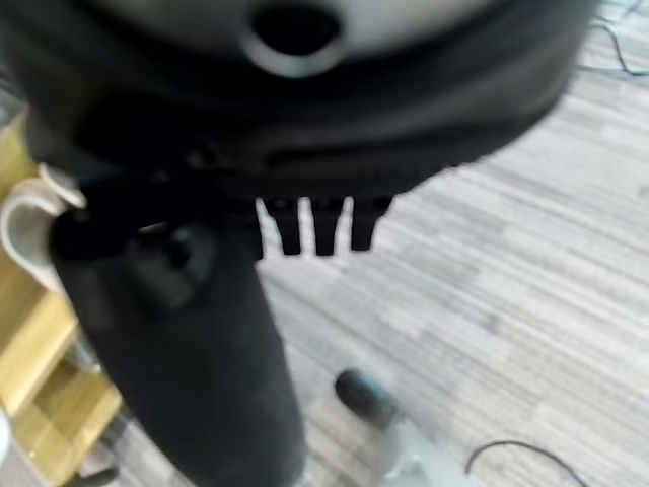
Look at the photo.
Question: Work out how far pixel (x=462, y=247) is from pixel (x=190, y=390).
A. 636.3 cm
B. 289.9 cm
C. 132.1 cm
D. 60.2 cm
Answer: D. 60.2 cm

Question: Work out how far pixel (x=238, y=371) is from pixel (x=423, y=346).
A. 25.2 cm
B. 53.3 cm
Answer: B. 53.3 cm

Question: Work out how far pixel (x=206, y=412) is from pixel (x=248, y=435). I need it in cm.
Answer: 1.7 cm

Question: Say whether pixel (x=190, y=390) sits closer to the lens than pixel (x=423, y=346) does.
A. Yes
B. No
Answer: A. Yes

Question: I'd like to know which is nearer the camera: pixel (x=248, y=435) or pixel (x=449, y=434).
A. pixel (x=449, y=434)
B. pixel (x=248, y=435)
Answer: B. pixel (x=248, y=435)

